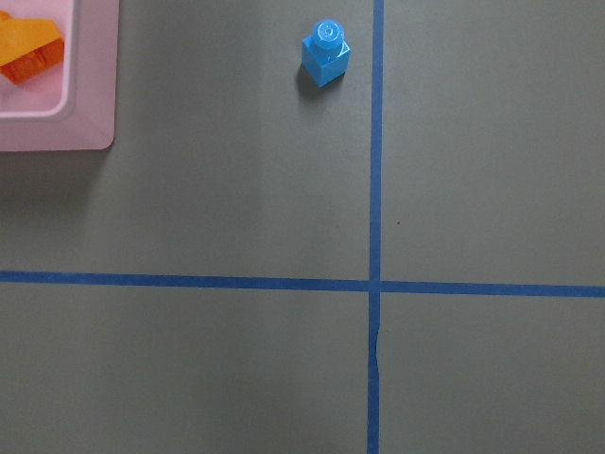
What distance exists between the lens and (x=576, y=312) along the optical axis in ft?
1.256

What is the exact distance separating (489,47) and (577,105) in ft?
0.324

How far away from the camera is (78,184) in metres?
0.393

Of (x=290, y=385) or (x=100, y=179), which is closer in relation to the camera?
(x=290, y=385)

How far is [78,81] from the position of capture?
0.322 m

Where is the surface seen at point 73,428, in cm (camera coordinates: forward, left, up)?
(36.2, 19.2, -16.9)

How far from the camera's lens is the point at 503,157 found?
40.2cm

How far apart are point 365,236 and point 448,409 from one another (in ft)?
0.529

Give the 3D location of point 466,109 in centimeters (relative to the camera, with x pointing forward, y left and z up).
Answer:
(40.9, -15.2, 10.9)

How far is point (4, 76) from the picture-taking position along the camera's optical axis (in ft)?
1.322

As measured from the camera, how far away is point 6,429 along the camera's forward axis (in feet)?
1.185

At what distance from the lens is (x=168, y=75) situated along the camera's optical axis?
16.12 inches

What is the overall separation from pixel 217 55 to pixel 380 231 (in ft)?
0.737

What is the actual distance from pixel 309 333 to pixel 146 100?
0.259m

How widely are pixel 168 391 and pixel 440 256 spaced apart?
0.261 m

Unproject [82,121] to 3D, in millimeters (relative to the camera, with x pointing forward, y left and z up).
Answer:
(334, 169, 80)

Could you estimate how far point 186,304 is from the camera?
14.92 inches

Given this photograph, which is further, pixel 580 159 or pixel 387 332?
pixel 580 159

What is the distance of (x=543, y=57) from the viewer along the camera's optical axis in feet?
1.370

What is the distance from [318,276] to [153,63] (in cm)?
25.1
